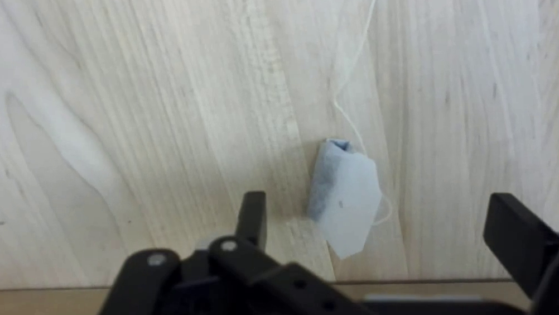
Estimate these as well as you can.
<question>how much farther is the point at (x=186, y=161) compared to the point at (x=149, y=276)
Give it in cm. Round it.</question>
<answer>10 cm</answer>
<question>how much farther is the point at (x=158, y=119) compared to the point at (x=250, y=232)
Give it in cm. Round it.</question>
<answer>6 cm</answer>
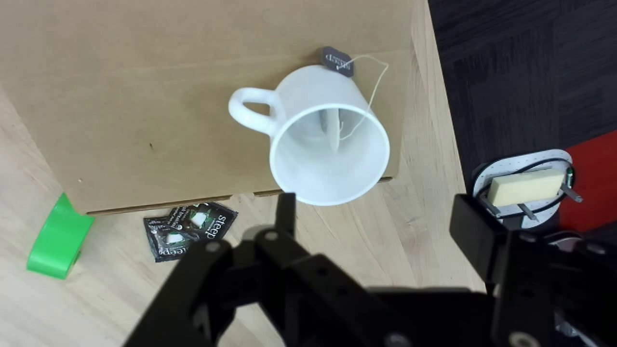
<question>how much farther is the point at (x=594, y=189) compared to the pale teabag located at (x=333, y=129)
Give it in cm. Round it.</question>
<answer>149 cm</answer>
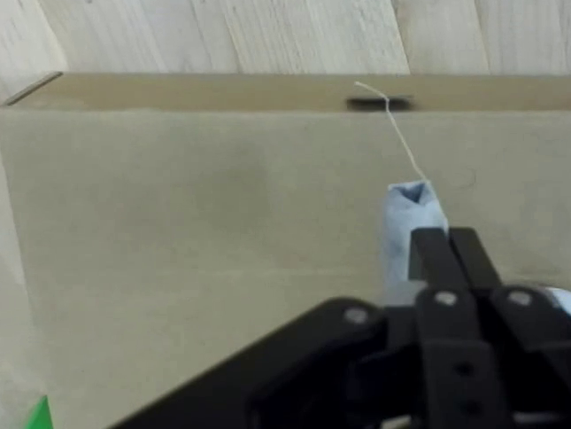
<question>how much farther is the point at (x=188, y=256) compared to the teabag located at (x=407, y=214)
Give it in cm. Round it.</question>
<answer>12 cm</answer>
